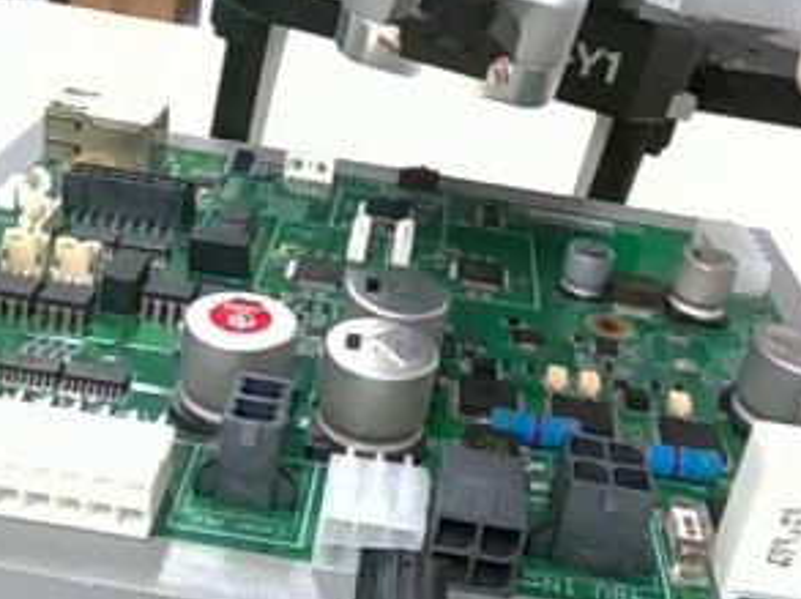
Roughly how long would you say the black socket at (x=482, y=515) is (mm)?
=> 19
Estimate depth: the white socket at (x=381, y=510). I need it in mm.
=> 142
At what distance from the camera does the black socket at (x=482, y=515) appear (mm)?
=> 138
